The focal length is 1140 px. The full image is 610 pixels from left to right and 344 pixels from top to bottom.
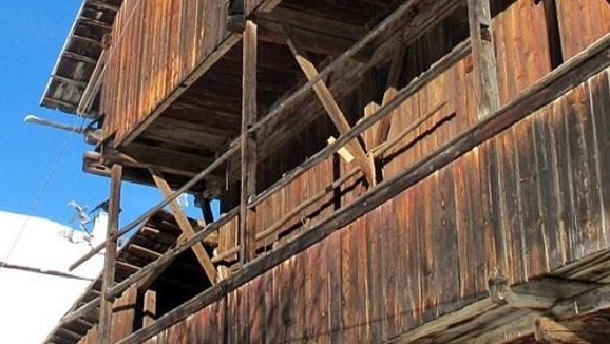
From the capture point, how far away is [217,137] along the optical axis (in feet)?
52.1

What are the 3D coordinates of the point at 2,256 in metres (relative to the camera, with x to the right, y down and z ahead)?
(-7.84, 2.20, 30.16)

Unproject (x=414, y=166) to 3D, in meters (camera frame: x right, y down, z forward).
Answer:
(0.82, -0.04, 8.57)

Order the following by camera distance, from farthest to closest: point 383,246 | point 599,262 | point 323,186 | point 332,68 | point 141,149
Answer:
point 141,149, point 323,186, point 332,68, point 383,246, point 599,262

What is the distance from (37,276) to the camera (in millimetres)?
29589

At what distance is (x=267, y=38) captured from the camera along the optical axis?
12.7 metres

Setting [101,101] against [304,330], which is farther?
[101,101]

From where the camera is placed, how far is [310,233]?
997cm

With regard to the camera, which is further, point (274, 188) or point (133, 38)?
point (133, 38)

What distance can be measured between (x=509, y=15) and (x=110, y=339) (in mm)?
7023

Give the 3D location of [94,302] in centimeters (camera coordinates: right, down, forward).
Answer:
(-298, 184, 1639)

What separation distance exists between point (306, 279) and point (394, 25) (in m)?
3.69

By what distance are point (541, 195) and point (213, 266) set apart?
27.2ft

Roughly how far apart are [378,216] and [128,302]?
755 centimetres

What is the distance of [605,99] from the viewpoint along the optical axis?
684cm

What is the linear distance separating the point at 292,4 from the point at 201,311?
3.46 metres

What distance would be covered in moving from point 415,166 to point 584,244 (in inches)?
78.9

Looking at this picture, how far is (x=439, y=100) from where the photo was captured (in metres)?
11.4

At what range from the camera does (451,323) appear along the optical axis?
8196mm

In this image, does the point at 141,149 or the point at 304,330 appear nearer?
the point at 304,330

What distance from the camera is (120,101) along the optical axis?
16216mm

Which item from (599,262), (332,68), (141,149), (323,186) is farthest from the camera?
(141,149)

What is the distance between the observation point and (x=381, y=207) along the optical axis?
8977 millimetres
